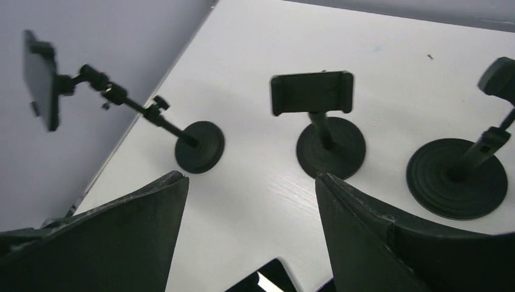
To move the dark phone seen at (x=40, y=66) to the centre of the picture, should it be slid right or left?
Right
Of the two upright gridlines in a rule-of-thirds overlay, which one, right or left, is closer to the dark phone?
Left
